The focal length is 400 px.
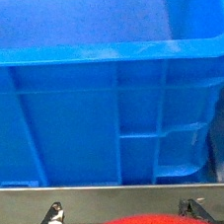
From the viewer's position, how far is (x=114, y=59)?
0.213 metres

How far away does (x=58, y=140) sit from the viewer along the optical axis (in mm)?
279

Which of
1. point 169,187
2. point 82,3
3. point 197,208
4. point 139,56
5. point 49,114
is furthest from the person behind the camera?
point 82,3

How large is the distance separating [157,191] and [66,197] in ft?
0.240

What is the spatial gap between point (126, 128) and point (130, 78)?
5.0 cm

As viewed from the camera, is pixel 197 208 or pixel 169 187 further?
pixel 169 187

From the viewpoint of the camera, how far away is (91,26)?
0.491 m

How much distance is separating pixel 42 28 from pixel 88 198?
255mm

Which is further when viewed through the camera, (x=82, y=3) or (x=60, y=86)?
(x=82, y=3)

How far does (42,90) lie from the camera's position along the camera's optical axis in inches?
9.34

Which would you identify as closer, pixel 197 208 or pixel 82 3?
pixel 197 208

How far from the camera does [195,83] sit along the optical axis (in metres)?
0.239

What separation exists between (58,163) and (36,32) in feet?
0.784

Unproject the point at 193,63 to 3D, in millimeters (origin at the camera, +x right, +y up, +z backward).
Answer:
(45, 27, -227)

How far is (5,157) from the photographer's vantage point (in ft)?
0.978

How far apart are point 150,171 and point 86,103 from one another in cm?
9.3

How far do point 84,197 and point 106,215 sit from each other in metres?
0.033

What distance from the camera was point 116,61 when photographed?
0.221m

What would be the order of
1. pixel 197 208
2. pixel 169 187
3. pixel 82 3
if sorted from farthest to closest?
pixel 82 3 → pixel 169 187 → pixel 197 208

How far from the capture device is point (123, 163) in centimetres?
30.5

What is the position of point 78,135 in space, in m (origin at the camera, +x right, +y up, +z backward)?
(-0.023, -0.017, -0.275)

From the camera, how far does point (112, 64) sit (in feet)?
0.724

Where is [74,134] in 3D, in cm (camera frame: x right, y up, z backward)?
(-2.6, -1.6, -27.4)
